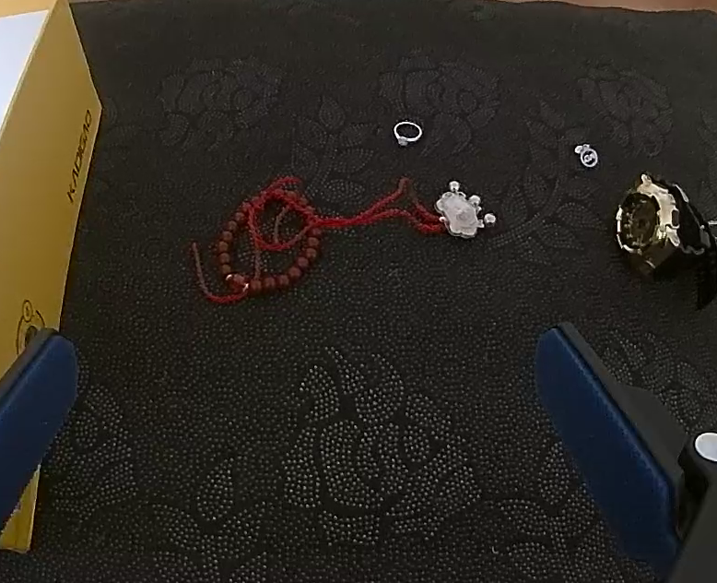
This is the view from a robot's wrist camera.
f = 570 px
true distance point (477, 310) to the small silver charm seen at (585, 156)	152 mm
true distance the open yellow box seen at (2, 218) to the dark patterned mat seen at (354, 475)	200 mm
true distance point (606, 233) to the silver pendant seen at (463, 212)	99 mm
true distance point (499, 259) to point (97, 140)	276 mm
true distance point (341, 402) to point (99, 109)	262 mm
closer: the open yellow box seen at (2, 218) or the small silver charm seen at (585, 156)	The open yellow box
